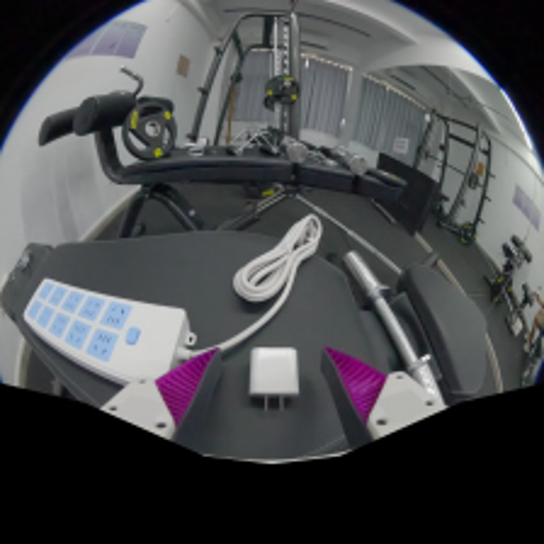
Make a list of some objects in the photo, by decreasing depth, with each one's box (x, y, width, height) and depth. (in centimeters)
1. black weight bench: [39, 92, 367, 146], 64.4 cm
2. black weight plate: [121, 102, 56, 58], 52.6 cm
3. white power adapter: [250, 347, 49, 63], 17.2 cm

